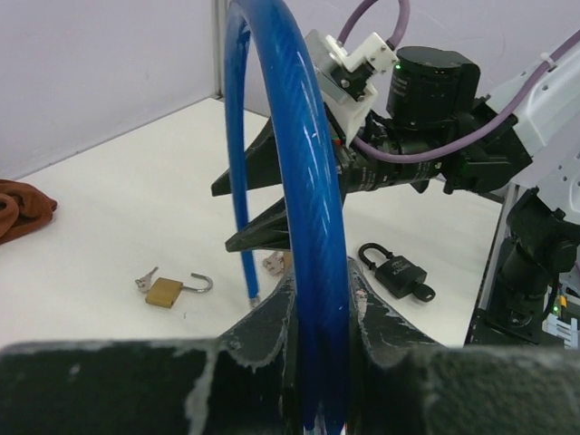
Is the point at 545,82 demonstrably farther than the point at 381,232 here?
No

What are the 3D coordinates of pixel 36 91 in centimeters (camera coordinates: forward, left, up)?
(66.5, 40.1, 20.0)

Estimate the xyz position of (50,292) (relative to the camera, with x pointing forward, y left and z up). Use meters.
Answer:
(0.493, 0.283, -0.089)

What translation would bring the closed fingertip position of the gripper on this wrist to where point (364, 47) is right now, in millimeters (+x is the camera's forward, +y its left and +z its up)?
(109, -37, 133)

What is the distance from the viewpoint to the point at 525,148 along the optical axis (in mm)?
340

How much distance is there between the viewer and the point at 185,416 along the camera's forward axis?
0.03 m

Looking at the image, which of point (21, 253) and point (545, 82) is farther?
point (21, 253)

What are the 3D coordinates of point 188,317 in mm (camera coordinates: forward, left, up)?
(474, 118, -118)

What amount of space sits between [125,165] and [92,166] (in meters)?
0.05

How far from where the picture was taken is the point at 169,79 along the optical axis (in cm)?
87.7

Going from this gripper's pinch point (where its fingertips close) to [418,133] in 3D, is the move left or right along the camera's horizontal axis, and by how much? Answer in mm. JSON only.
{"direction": "right", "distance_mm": 100}

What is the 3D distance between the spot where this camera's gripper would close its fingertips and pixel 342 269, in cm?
5.7

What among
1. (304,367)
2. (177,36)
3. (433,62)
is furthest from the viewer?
(177,36)

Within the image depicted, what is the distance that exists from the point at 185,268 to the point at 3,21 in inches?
17.23

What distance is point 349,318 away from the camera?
0.303 ft

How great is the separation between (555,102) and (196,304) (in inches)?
17.29

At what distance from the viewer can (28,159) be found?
27.33 inches

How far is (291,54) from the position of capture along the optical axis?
93 millimetres

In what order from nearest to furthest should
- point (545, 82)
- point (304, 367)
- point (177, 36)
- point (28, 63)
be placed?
point (304, 367) → point (545, 82) → point (28, 63) → point (177, 36)

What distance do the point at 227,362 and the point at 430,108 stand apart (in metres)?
0.31

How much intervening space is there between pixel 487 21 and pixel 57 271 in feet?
2.48

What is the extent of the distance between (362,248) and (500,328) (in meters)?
0.21

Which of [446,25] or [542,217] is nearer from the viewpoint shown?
[542,217]

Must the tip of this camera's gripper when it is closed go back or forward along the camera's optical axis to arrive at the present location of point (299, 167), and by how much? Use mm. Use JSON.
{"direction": "back", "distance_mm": 59}

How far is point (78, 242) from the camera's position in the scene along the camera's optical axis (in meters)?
0.56

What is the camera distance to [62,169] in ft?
2.26

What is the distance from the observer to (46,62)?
66.0 centimetres
